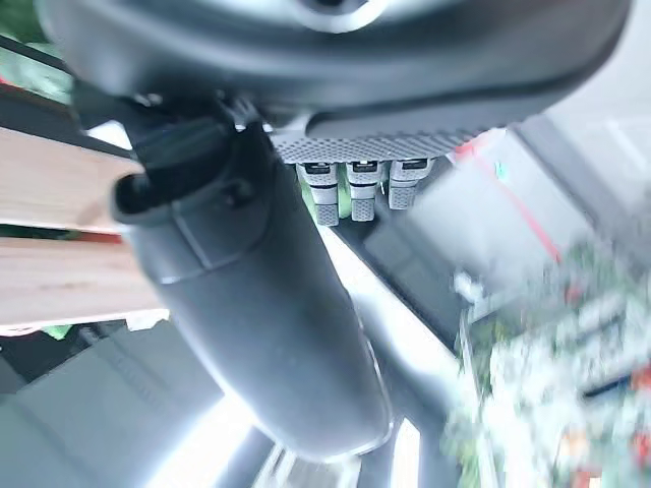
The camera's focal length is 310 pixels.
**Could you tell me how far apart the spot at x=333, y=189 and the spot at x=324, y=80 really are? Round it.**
It's about 12 centimeters.

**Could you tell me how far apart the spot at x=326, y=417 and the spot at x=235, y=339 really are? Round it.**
It's about 3 centimeters.

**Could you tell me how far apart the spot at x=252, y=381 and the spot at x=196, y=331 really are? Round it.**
It's about 2 centimeters.

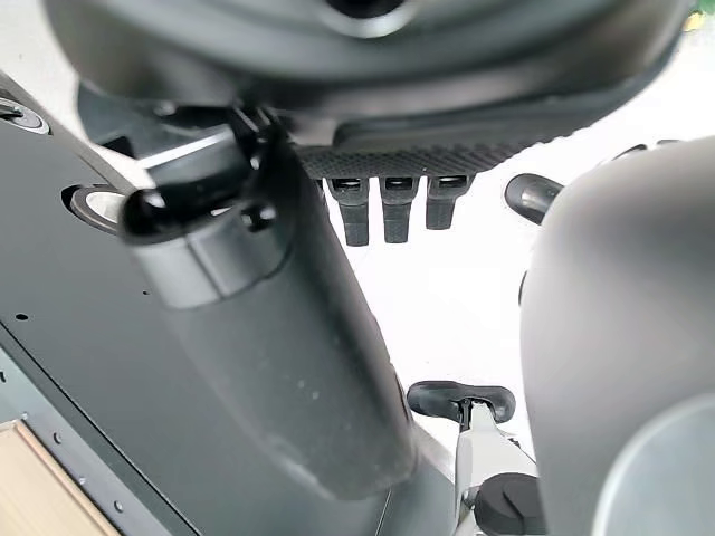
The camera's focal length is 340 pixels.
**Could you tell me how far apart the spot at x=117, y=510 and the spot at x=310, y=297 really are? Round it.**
It's about 38 centimeters.

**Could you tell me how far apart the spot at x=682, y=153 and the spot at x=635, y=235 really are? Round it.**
It's about 2 centimeters.

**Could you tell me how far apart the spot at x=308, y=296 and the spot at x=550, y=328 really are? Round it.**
It's about 5 centimeters.

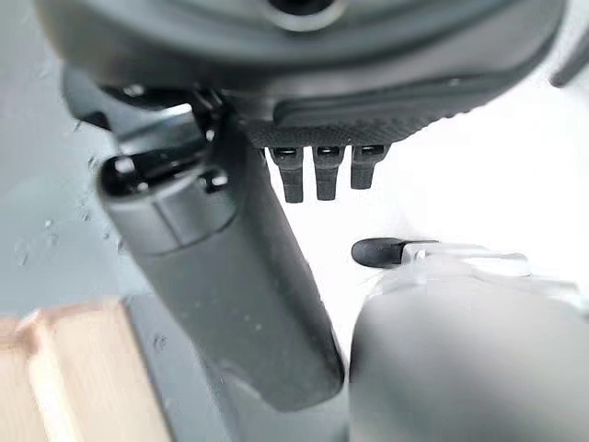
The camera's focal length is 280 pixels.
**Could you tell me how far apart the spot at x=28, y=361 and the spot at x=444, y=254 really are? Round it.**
It's about 33 centimeters.

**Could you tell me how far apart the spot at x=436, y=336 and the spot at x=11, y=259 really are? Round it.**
It's about 35 centimeters.

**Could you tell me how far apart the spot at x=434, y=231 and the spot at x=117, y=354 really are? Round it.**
It's about 57 centimeters.

